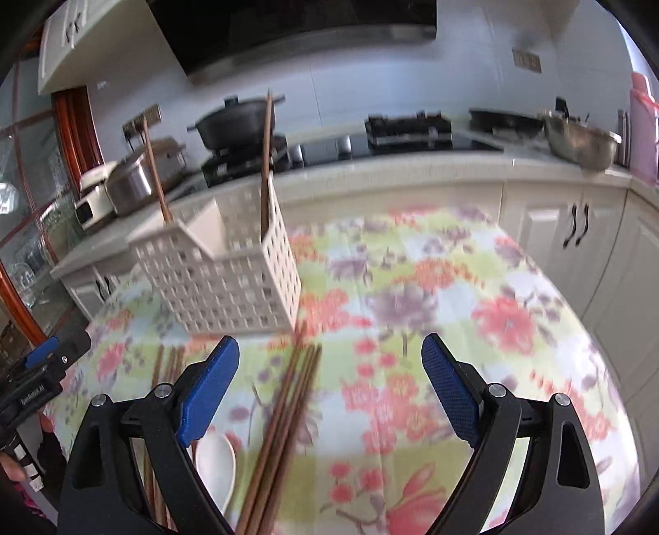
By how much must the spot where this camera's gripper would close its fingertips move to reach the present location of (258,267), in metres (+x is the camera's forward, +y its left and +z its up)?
(0.078, 0.061, 0.040)

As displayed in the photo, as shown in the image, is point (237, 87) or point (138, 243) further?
point (237, 87)

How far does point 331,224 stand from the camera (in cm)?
45.3

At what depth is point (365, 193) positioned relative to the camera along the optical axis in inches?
16.54

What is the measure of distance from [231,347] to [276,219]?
0.530ft

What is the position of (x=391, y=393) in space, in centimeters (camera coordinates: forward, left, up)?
(18.7, -4.9, -9.9)

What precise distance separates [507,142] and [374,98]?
51.3cm

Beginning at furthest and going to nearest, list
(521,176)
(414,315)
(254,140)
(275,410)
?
(254,140)
(521,176)
(414,315)
(275,410)

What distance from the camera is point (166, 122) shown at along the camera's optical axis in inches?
31.33

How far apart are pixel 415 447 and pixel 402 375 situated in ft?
0.22

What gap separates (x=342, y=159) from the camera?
18.25 inches

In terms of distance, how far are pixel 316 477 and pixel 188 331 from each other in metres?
0.22

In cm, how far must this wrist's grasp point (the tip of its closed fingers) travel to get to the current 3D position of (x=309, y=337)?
13.0

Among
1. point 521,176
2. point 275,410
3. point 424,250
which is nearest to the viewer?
point 275,410

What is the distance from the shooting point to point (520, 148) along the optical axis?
44.2 cm

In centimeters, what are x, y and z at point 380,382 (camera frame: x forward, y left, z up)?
(19.7, -4.2, -9.3)

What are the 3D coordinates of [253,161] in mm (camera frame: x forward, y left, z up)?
(593, 201, 285)

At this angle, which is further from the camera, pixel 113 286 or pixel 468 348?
pixel 113 286

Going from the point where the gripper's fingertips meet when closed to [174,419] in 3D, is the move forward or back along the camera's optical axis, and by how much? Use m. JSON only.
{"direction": "back", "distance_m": 0.073}

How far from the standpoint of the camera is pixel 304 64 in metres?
0.70

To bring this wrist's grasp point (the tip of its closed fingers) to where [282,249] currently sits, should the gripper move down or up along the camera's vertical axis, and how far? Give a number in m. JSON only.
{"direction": "up", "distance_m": 0.059}

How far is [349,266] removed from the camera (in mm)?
342

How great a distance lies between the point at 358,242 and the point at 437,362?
306 millimetres

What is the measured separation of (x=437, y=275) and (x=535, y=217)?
1.298 ft

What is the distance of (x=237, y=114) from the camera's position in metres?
0.51

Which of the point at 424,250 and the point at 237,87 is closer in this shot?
the point at 424,250

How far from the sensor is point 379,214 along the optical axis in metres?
0.45
